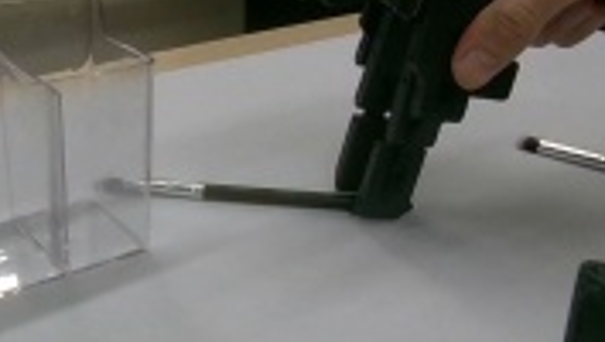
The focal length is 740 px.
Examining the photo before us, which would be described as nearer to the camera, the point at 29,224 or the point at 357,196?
the point at 29,224

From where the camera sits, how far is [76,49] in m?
0.315

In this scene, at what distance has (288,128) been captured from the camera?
468mm

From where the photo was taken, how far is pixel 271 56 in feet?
1.947

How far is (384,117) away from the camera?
0.376 metres

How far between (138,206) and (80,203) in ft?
0.093

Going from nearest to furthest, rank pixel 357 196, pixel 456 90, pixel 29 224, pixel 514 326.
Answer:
pixel 29 224 < pixel 514 326 < pixel 456 90 < pixel 357 196

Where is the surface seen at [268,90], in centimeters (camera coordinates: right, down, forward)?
(-2.6, -5.4, 52.4)

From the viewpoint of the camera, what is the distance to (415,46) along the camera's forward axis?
1.074 feet

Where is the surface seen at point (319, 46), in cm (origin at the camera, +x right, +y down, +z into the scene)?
(1.0, -10.0, 63.2)

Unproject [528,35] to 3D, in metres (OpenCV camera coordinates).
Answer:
(0.084, -0.051, 0.320)

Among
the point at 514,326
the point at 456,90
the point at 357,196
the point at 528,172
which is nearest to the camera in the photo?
the point at 514,326

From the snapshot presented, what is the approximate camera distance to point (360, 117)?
0.379 m

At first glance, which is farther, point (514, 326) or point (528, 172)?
point (528, 172)

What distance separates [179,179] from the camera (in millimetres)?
391

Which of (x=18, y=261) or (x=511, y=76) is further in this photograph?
(x=511, y=76)

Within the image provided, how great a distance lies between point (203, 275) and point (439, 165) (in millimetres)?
174

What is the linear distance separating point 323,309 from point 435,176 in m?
0.146

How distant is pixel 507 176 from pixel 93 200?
23.9 centimetres

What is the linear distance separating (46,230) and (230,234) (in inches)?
3.71

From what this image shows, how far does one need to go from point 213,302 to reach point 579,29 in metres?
0.198

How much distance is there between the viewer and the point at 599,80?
23.38 inches

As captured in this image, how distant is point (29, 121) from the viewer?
255 millimetres
